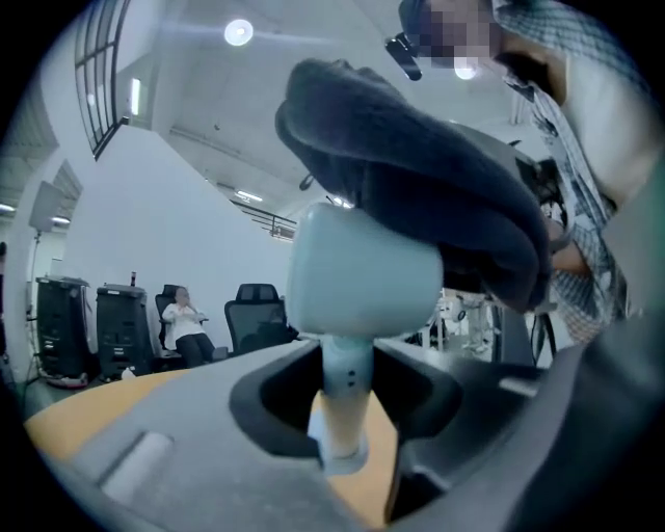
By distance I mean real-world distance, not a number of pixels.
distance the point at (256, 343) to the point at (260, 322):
162 millimetres
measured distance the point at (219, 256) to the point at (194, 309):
805 millimetres
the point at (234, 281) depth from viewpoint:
2045 millimetres
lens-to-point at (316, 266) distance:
60 millimetres
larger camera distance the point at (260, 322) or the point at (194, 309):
the point at (194, 309)
